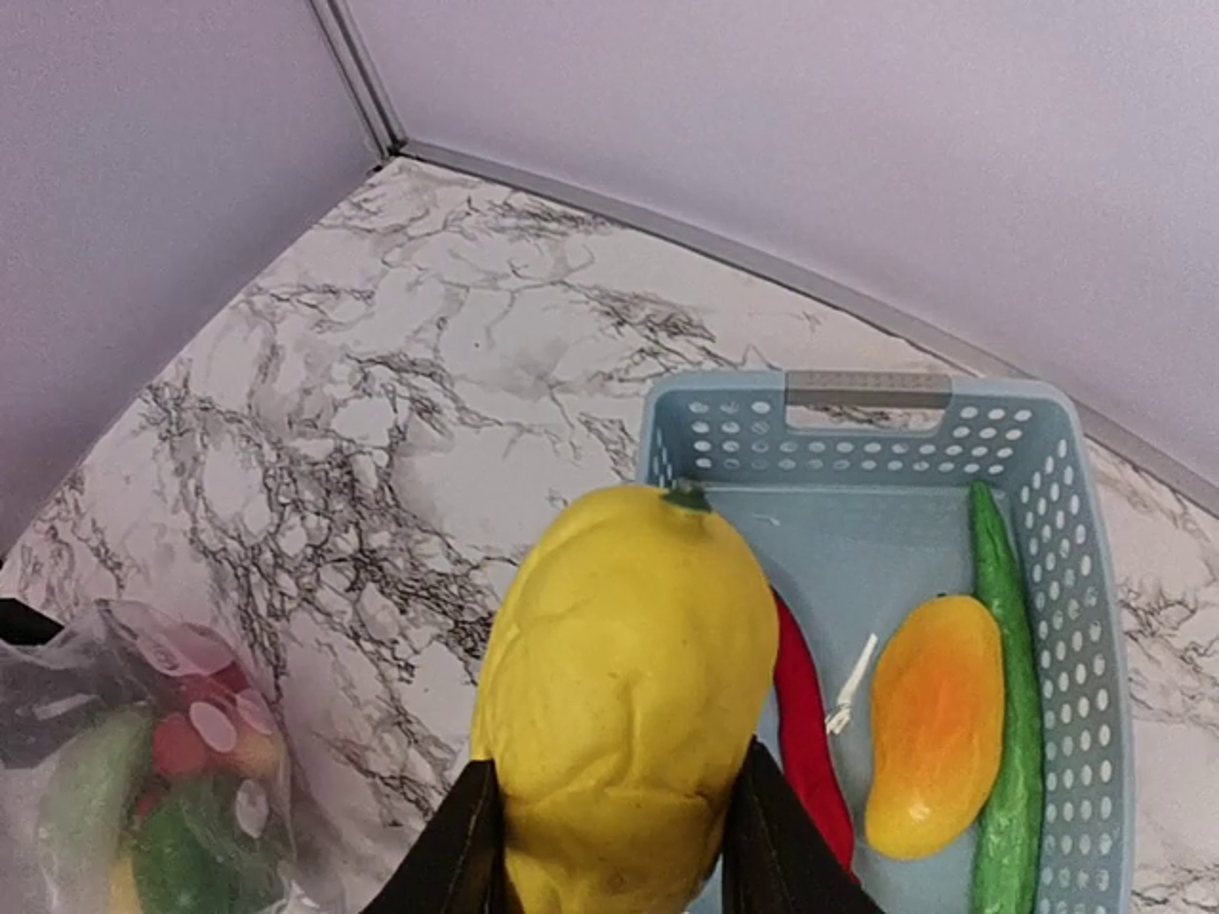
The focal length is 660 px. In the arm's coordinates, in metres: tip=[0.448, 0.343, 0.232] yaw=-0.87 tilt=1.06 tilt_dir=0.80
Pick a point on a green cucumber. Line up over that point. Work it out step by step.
Green cucumber: at (1010, 842)
Going straight down, the gripper lands at: (609, 779)
Error right in the picture ≈ 0.145 m
Error up in the picture ≈ -0.035 m
Picture right, in the arm's axes = (cos(yaw), sin(yaw)) = (cos(-0.87), sin(-0.87)) = (0.645, -0.764)
Picture up, in the arm's axes = (-sin(yaw), cos(yaw)) = (0.764, 0.645)
Move = error right × picture right + error up × picture up = 0.145 × (0.645, -0.764) + (-0.035) × (0.764, 0.645) = (0.067, -0.133) m
Target = tip + move = (0.448, 0.343) + (0.067, -0.133) = (0.515, 0.210) m
Distance to move = √(0.067² + (-0.133)²) = 0.149 m
Lined up already (within 0.02 m)? 0.149 ≥ 0.02, so no
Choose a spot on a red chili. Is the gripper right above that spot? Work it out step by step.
Red chili: at (802, 713)
Going straight down, the gripper lands at: (609, 779)
Error right in the picture ≈ 0.057 m
Error up in the picture ≈ 0.042 m
Picture right, in the arm's axes = (cos(yaw), sin(yaw)) = (cos(-0.87), sin(-0.87)) = (0.645, -0.764)
Picture up, in the arm's axes = (-sin(yaw), cos(yaw)) = (0.764, 0.645)
Move = error right × picture right + error up × picture up = 0.057 × (0.645, -0.764) + 0.042 × (0.764, 0.645) = (0.069, -0.016) m
Target = tip + move = (0.448, 0.343) + (0.069, -0.016) = (0.517, 0.327) m
Distance to move = √(0.069² + (-0.016)²) = 0.071 m
Lined up (within 0.02 m)? 0.071 ≥ 0.02, so no
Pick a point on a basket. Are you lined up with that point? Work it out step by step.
Basket: at (852, 515)
Going straight down, the gripper lands at: (609, 779)
Error right in the picture ≈ 0.100 m
Error up in the picture ≈ 0.148 m
Picture right, in the arm's axes = (cos(yaw), sin(yaw)) = (cos(-0.87), sin(-0.87)) = (0.645, -0.764)
Picture up, in the arm's axes = (-sin(yaw), cos(yaw)) = (0.764, 0.645)
Move = error right × picture right + error up × picture up = 0.100 × (0.645, -0.764) + 0.148 × (0.764, 0.645) = (0.178, 0.019) m
Target = tip + move = (0.448, 0.343) + (0.178, 0.019) = (0.626, 0.362) m
Distance to move = √(0.178² + 0.019²) = 0.179 m
Lined up (within 0.02 m)? 0.179 ≥ 0.02, so no
